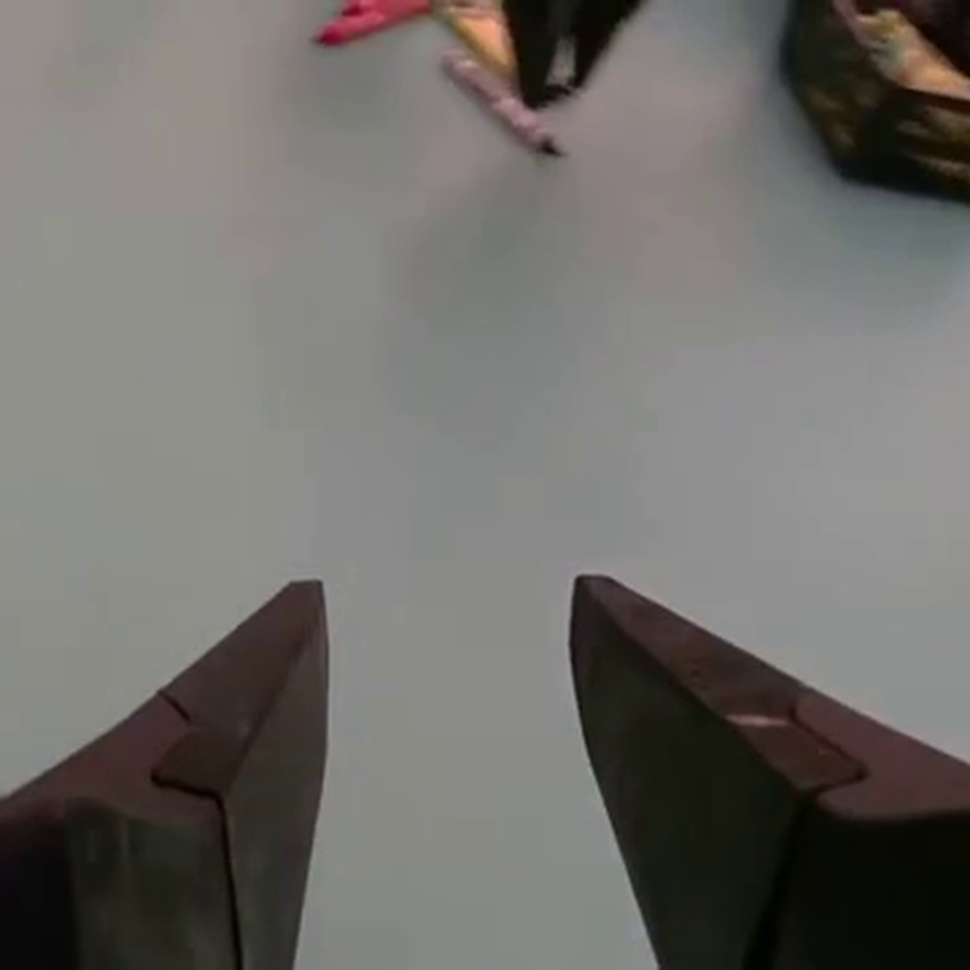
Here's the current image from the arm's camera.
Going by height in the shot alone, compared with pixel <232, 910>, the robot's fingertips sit higher.
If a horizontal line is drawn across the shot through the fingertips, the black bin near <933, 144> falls above it.
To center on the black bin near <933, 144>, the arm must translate right.
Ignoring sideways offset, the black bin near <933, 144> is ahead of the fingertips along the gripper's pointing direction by 33.4 centimetres.
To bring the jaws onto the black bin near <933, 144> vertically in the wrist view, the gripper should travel 6.4 centimetres up.
